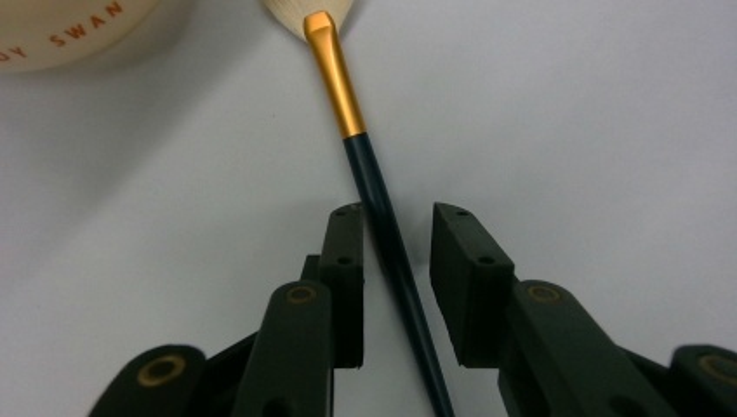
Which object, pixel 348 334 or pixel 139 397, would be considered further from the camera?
pixel 348 334

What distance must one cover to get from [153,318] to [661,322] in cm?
16.0

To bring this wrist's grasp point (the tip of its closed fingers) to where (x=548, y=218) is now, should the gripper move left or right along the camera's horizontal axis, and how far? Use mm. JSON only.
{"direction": "right", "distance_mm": 47}

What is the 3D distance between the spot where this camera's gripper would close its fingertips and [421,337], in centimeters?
3.2

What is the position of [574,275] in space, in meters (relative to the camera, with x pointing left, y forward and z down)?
(-0.066, 0.120, 0.021)

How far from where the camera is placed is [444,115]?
0.376 ft

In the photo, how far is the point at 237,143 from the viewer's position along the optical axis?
4.37 inches

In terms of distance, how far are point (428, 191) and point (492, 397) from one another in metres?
0.069

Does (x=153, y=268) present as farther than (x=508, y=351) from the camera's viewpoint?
Yes

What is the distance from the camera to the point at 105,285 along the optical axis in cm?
11.0

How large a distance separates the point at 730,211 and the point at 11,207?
0.726ft

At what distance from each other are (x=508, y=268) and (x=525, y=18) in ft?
0.283

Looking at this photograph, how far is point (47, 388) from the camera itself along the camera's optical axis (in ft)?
0.361

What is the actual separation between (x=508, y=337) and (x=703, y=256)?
0.326ft

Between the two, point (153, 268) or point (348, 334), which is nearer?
point (348, 334)

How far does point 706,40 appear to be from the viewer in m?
0.119

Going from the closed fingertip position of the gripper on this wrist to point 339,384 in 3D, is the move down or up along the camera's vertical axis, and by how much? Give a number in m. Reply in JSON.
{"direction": "down", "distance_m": 0.047}

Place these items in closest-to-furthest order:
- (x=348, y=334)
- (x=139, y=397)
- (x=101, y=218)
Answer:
(x=139, y=397) < (x=348, y=334) < (x=101, y=218)

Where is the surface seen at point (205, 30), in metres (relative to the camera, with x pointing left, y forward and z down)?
(0.047, 0.109, -0.052)

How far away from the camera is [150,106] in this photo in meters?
0.109

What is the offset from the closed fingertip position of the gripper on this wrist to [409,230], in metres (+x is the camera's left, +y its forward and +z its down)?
(-0.003, 0.002, -0.001)

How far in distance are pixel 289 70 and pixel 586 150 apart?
0.095 metres

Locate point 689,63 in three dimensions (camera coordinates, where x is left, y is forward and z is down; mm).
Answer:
(-102, 119, -46)

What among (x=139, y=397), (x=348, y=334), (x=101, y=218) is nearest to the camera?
(x=139, y=397)

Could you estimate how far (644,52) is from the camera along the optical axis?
118 millimetres

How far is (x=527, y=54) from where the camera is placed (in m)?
0.116

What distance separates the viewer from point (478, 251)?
0.074m
